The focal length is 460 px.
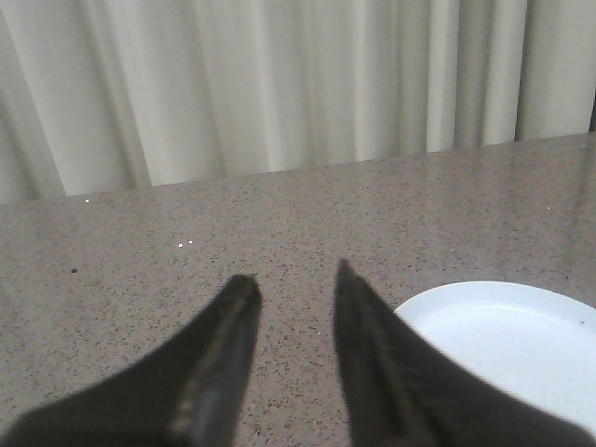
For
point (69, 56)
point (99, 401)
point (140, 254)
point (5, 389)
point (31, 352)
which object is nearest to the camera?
point (99, 401)

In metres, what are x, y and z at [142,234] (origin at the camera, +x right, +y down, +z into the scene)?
(-0.192, 0.038, 0.560)

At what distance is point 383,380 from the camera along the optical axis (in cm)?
8.0

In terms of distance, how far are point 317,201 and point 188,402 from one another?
1.727 ft

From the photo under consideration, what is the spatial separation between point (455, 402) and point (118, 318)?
0.410m

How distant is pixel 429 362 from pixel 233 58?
1.987 ft

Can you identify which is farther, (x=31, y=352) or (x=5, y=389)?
(x=31, y=352)

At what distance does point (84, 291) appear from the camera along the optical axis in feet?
1.529

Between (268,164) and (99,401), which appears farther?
(268,164)

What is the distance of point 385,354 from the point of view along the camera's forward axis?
81 millimetres

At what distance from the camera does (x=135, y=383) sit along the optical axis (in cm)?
6.9

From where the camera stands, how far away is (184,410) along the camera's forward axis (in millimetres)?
62

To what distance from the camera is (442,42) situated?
24.43 inches

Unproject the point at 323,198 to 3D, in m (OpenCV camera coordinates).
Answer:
(0.032, -0.005, 0.592)

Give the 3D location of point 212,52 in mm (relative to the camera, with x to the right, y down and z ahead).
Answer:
(-119, -207, 633)

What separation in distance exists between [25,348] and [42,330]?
0.023 m

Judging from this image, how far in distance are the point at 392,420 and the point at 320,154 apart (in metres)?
0.639

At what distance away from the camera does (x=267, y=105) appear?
2.125 ft

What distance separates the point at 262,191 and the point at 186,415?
573 millimetres

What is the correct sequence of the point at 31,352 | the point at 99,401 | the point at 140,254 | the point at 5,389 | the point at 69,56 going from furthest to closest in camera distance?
the point at 69,56, the point at 140,254, the point at 31,352, the point at 5,389, the point at 99,401

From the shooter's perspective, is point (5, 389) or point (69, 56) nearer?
point (5, 389)

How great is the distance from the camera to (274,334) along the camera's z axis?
1.252ft

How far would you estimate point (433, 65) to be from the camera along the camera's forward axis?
64.2 cm
